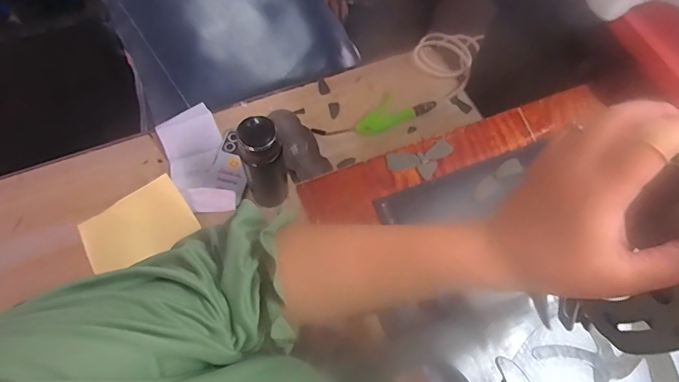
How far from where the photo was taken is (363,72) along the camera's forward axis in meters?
1.034

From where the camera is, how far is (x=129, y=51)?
1371mm

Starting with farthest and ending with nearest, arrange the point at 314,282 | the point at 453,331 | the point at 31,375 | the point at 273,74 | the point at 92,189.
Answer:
the point at 273,74
the point at 92,189
the point at 453,331
the point at 314,282
the point at 31,375

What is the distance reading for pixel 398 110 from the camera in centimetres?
97.6

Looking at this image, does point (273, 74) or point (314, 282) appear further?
point (273, 74)

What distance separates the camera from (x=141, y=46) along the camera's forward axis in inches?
50.89

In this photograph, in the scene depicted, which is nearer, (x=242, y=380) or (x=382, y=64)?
(x=242, y=380)

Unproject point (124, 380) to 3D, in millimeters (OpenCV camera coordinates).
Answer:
(-114, 101, 233)

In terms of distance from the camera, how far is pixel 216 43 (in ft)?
4.242

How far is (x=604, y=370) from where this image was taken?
0.476 meters

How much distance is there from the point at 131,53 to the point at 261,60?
42.6 cm

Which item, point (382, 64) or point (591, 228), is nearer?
point (591, 228)

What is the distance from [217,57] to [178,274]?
1102 millimetres

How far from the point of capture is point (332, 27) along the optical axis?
143.5 centimetres

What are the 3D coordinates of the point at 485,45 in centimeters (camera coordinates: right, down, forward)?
(31.3, -31.3, 94.2)

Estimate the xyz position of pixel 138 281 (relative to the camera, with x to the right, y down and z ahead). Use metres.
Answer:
(-0.135, 0.061, 0.296)

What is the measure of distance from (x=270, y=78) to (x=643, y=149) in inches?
45.45

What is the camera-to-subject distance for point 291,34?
1.320m

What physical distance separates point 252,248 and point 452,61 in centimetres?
88.3

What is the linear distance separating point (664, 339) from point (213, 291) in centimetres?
28.2

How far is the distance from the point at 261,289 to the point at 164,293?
6.3 centimetres

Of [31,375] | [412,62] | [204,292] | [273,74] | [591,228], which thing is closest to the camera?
[31,375]

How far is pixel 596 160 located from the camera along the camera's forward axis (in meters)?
0.247
